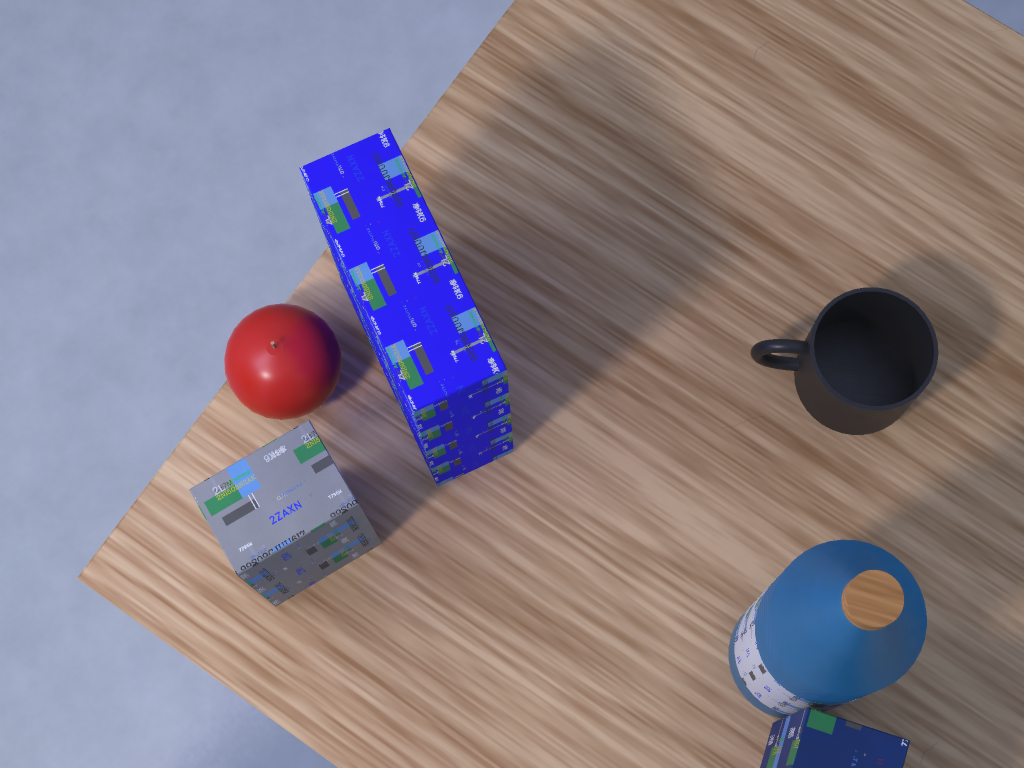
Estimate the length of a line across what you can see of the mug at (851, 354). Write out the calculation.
True size: about 10.5 cm
Opposite edges: (804, 404), (907, 298)
Apparent size = sqrt((907 - 804)^2 + (404 - 298)^2) = 148 px
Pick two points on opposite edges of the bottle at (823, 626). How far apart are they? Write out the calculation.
True size: about 8.4 cm
Opposite edges: (796, 559), (853, 699)
Apparent size = sqrt((853 - 796)^2 + (699 - 559)^2) = 151 px
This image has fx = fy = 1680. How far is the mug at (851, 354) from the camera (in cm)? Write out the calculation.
Depth = focal length * true size / apparent size = 1680 * 10.5 / 148 = 119.2 cm
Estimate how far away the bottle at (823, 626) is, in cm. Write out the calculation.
Depth = focal length * true size / apparent size = 1680 * 8.4 / 151 = 93.5 cm
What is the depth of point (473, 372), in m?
0.999
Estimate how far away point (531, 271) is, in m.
1.256
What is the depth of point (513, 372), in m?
1.237
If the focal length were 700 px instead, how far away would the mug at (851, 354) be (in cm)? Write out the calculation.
Depth = focal length * true size / apparent size = 700 * 10.5 / 148 = 49.7 cm
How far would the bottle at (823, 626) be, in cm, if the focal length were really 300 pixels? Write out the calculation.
Depth = focal length * true size / apparent size = 300 * 8.4 / 151 = 16.7 cm
